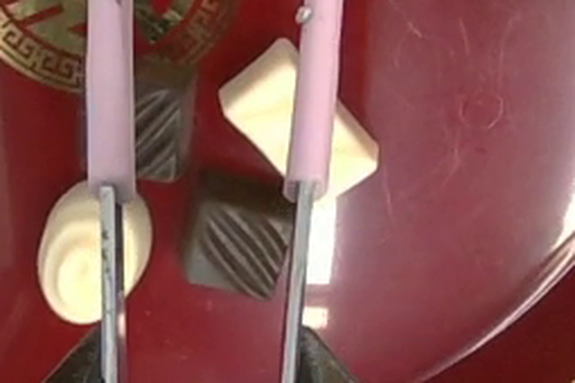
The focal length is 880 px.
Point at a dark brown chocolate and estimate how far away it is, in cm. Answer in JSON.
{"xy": [237, 224], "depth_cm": 20.7}
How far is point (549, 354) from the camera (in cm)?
21.5
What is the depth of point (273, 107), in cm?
19.5
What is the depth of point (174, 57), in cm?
20.6
